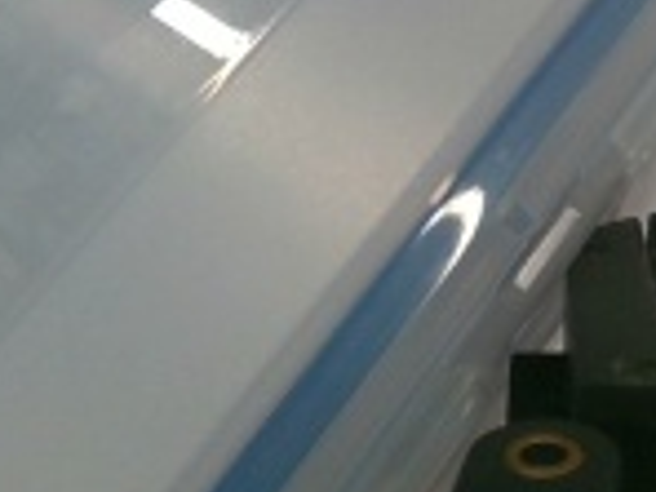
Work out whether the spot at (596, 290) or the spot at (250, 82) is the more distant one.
The spot at (250, 82)
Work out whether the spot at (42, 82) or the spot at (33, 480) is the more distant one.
The spot at (42, 82)
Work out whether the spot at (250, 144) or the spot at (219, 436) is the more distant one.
The spot at (250, 144)
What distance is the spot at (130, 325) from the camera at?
150 mm
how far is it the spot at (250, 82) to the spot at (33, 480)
72 mm
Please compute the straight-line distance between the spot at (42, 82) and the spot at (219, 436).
80 mm
